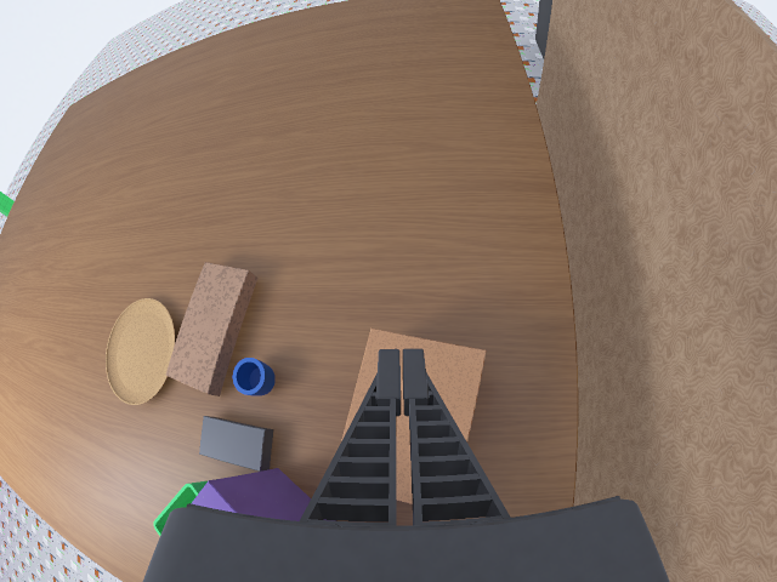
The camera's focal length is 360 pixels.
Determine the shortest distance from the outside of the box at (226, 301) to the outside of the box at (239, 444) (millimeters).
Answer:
24 millimeters
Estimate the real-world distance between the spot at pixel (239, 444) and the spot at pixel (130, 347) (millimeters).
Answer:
235 millimeters
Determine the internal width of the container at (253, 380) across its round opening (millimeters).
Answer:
29 millimeters
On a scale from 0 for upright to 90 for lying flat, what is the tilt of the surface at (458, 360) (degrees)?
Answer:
90°
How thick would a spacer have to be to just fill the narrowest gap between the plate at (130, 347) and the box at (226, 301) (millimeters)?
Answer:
8 millimeters
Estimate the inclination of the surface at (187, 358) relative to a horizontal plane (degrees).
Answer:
0°
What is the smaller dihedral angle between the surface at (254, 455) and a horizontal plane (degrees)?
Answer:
1°
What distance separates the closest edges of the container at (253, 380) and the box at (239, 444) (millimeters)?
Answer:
31 millimeters
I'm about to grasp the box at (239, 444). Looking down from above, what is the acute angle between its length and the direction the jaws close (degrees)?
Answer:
6°
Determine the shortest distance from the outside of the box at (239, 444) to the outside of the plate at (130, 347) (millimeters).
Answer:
81 millimeters
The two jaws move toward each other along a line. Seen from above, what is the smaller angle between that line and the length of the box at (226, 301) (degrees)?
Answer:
75°
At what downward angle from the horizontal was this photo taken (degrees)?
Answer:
67°
